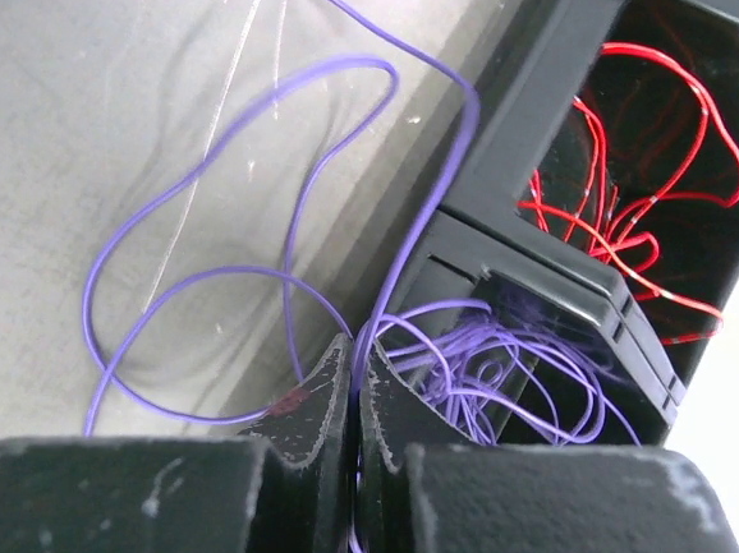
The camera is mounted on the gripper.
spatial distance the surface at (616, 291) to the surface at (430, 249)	6.3cm
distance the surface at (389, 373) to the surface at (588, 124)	21.6cm
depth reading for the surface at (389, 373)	11.0cm
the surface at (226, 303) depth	16.2cm
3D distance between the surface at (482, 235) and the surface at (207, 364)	10.0cm
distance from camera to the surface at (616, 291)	16.4cm
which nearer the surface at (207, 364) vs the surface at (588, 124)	the surface at (207, 364)
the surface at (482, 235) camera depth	16.6cm
